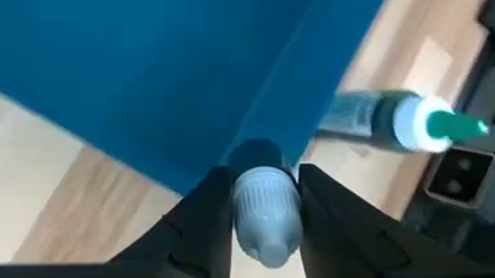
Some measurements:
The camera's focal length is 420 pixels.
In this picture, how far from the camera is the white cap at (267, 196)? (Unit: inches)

about 3.6 inches

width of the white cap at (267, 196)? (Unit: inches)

about 0.5 inches

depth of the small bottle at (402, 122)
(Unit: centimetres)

about 21.3 centimetres

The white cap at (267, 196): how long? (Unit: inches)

about 0.9 inches

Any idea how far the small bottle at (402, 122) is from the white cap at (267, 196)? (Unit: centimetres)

about 14.6 centimetres

